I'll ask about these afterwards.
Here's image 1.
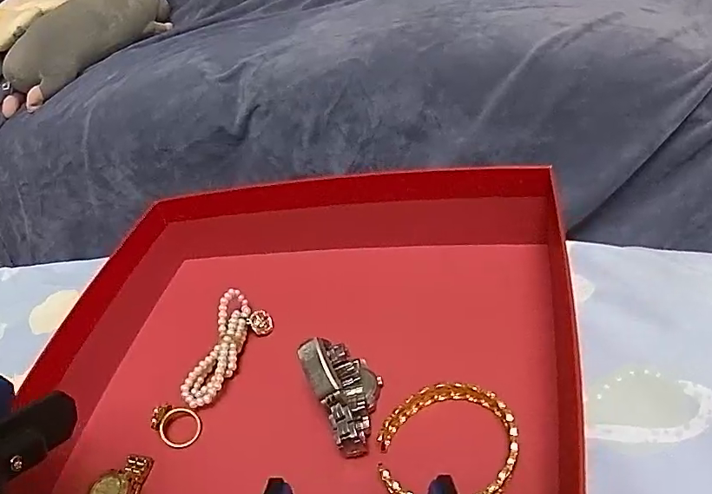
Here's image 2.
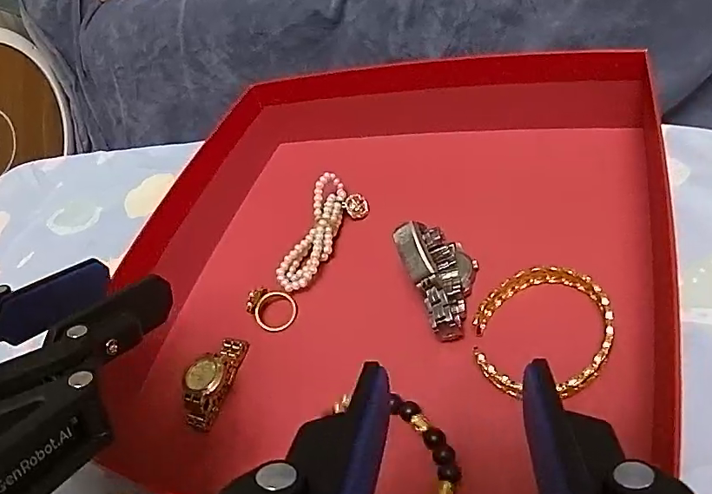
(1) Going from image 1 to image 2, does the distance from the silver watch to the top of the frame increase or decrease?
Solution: Decrease.
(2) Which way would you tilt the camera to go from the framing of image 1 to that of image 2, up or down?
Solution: Down.
